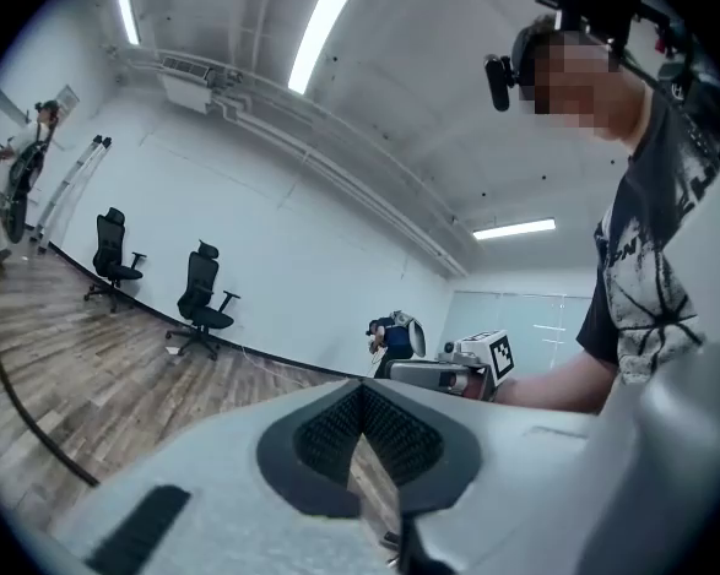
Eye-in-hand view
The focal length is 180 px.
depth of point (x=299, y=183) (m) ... 2.60
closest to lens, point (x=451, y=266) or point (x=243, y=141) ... point (x=243, y=141)
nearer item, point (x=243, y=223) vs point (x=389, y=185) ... point (x=243, y=223)
